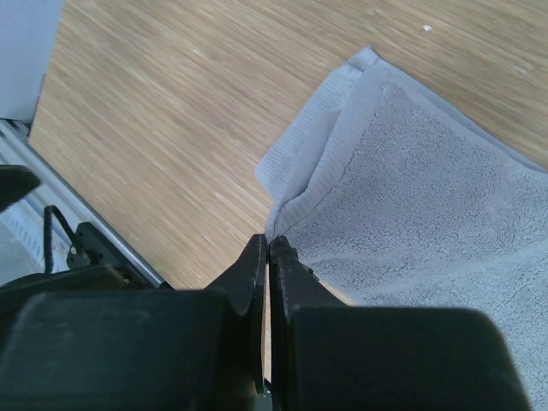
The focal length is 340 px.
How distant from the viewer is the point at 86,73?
0.367 m

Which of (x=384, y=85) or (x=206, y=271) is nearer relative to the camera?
(x=384, y=85)

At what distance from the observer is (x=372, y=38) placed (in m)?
0.233

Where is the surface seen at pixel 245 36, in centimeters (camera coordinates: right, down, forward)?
(-2.5, -14.0, 27.7)

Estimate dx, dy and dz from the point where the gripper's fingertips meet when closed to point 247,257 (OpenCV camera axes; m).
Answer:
(-0.007, 0.000, -0.034)

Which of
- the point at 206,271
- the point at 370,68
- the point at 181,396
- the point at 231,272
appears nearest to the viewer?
the point at 181,396

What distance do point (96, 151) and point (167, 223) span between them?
12.6cm

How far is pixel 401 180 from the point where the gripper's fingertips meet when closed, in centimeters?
12.3

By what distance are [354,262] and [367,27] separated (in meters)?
0.167

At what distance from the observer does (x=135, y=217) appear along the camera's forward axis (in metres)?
0.363

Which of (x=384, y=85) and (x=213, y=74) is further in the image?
(x=213, y=74)

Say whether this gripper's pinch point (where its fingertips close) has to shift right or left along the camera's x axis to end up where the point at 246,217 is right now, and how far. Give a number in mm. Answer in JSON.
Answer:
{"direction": "left", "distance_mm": 23}

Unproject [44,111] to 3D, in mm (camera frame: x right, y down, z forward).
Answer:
(-284, -115, 409)

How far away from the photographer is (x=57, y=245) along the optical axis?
420 mm

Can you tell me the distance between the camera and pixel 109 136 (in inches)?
14.35

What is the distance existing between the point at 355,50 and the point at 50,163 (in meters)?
0.391

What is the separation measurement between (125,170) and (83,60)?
0.436 feet

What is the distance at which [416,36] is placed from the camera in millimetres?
221

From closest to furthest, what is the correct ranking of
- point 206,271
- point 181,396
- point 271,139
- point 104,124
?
point 181,396
point 271,139
point 206,271
point 104,124

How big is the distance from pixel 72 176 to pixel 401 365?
45.5cm

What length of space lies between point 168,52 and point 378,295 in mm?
283

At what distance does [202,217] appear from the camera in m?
0.322

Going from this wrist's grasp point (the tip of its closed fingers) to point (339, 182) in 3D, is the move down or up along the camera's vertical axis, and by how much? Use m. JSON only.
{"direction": "up", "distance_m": 0.034}

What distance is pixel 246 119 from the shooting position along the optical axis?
287mm

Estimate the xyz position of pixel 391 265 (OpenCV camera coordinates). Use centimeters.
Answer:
(8.3, 4.3, 23.8)

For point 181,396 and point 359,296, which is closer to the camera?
point 181,396

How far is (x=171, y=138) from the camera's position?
32.6 cm
